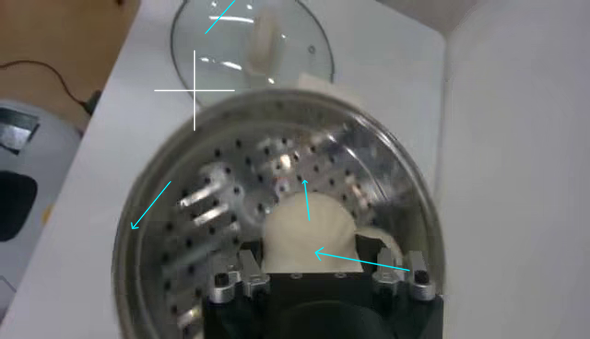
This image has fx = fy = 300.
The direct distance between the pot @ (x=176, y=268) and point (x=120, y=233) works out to 84 millimeters.
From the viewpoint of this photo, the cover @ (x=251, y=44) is 486 millimeters away.
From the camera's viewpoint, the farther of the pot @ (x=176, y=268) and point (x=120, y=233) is the pot @ (x=176, y=268).
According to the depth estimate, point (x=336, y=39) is 594 millimeters from the camera.
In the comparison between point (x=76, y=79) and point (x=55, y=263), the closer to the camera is point (x=55, y=263).
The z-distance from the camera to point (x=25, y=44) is 1115 millimeters.
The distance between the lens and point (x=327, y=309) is 132 millimeters.
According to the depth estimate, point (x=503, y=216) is 454 millimeters from the camera.
